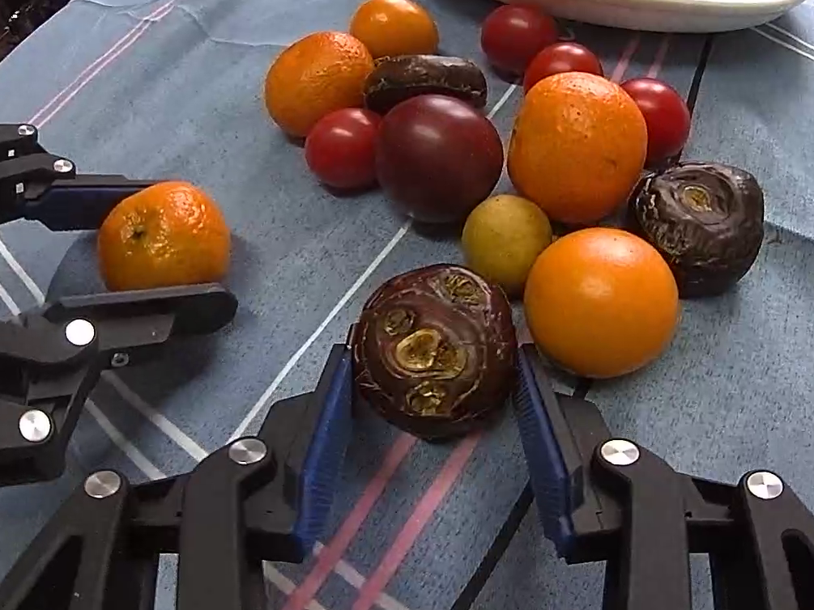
- Which side border of the image, left or right, has less space between it and the orange fruit seen at <601, 300>?
- Right
- Which side edge, right or left, would the orange fruit seen at <601, 300> leave the frame through if it took the shortest horizontal path out?
- Right
